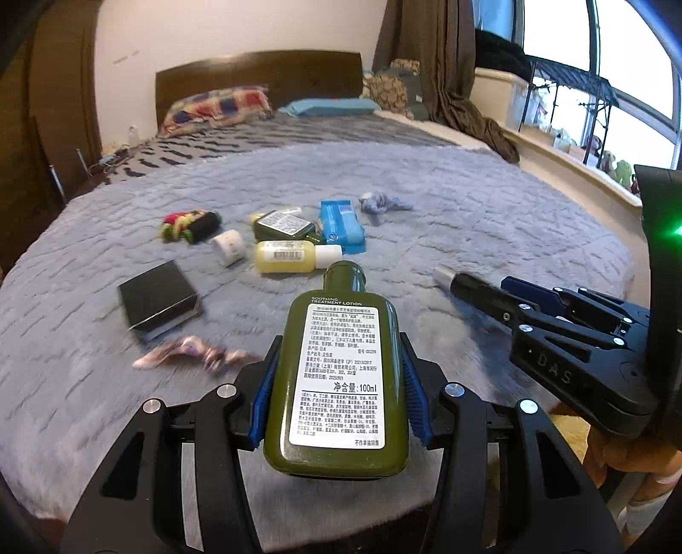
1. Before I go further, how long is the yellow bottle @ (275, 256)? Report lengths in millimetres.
82 mm
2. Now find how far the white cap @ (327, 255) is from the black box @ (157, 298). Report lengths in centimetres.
16.3 cm
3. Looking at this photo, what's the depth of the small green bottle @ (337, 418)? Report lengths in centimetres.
7.5 cm
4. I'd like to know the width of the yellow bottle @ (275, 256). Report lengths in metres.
0.030 m
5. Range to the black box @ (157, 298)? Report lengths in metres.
0.185 m
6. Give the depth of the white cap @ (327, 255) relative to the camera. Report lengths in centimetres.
24.7 cm
